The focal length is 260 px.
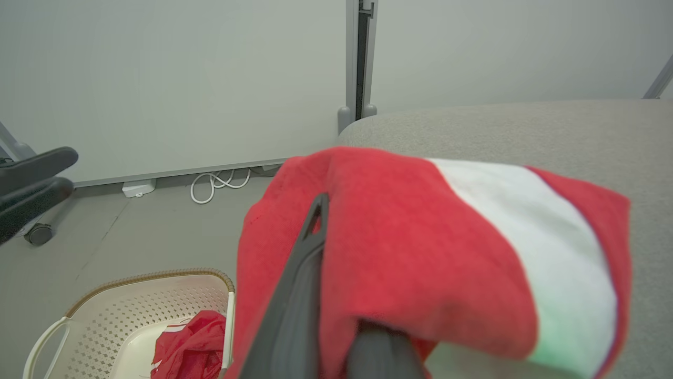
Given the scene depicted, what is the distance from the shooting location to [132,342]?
19.66 inches

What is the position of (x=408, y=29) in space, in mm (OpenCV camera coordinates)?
(191, -404, 644)

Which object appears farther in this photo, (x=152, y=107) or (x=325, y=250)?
(x=152, y=107)

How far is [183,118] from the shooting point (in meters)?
0.72

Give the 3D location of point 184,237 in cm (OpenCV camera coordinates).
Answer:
(-42.1, 14.2, 71.8)

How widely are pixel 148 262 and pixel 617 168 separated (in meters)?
0.95

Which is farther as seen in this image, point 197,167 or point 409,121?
point 197,167

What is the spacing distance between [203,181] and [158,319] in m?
0.49

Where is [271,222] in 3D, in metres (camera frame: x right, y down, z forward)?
(-0.027, 0.015, 0.110)

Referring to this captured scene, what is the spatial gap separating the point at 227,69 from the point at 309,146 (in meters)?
0.32

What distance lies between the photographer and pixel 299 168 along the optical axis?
11.4 cm

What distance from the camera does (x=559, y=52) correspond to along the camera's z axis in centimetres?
71.9

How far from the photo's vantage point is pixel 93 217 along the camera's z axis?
2.573 feet

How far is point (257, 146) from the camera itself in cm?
80.8

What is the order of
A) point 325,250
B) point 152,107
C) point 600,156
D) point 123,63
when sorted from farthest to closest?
point 152,107 → point 123,63 → point 600,156 → point 325,250

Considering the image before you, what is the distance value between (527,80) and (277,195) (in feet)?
3.17

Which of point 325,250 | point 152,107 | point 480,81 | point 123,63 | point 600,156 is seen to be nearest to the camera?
point 325,250

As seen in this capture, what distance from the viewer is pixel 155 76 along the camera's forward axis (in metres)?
0.63

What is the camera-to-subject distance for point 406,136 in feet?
1.33

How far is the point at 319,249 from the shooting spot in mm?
72

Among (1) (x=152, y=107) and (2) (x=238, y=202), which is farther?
(2) (x=238, y=202)

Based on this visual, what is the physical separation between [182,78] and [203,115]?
0.11 metres

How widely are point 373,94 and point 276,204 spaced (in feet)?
2.33
